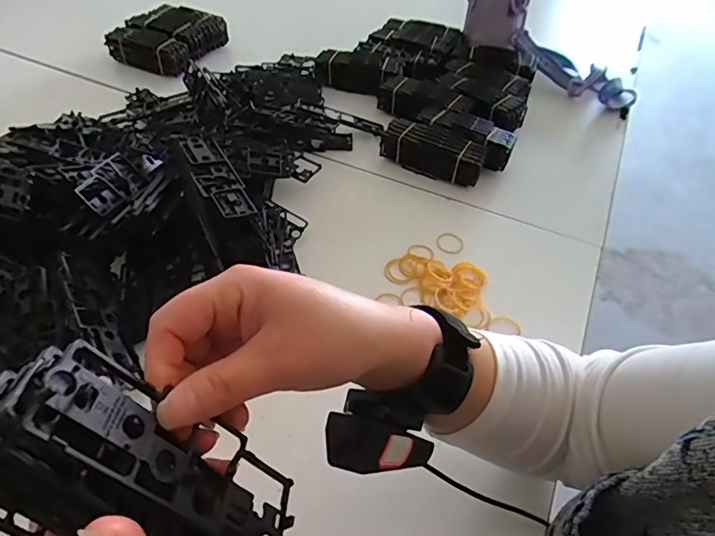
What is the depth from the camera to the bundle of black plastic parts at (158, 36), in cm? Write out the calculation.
Edges: (104, 43), (228, 36)
Physical span across the line of sight ~ 19.7 cm
Span in the image = sqrt((228 - 104)**2 + (43 - 36)**2) = 124 px
Focal length ~ 500 px
Depth = focal length * physical span / span in the image = 500 * 19.7 / 124 = 79.4 cm
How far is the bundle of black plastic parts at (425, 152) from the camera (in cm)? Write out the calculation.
Edges: (381, 135), (481, 168)
Physical span across the line of sight ~ 13.2 cm
Span in the image = sqrt((481 - 381)**2 + (168 - 135)**2) = 105 px
Depth = focal length * physical span / span in the image = 500 * 13.2 / 105 = 62.9 cm
